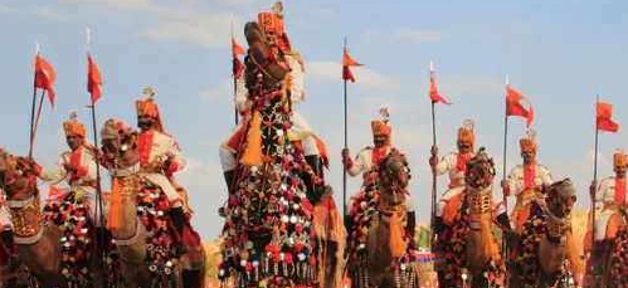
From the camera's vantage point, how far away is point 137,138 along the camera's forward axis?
1312 centimetres

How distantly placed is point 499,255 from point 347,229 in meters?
2.24

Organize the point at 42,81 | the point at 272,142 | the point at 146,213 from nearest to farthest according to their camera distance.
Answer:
1. the point at 272,142
2. the point at 146,213
3. the point at 42,81

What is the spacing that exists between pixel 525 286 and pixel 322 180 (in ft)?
18.2

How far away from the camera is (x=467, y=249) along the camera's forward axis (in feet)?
45.3

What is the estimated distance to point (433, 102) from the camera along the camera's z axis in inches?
664

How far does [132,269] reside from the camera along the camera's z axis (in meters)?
12.2

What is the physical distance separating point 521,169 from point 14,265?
8026mm

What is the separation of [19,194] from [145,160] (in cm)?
167

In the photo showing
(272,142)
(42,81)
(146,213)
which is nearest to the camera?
(272,142)

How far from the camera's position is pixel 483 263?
1377 cm

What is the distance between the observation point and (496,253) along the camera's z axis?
1375cm

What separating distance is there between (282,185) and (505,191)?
702 cm

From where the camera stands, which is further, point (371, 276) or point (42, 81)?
point (42, 81)

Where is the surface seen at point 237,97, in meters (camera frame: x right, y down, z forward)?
(-0.80, -0.49, 10.65)

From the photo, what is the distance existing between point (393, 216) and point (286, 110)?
6.73 feet

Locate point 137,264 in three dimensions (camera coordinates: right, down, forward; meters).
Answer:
(-2.10, 1.45, 12.12)

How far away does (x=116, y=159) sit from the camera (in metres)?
12.0

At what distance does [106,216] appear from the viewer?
13.0 meters

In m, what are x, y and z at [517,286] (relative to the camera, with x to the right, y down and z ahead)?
(3.14, 2.19, 15.24)

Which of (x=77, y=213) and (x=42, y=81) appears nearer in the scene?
(x=77, y=213)

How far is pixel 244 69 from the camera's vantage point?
1058cm

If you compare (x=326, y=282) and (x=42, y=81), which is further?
(x=42, y=81)
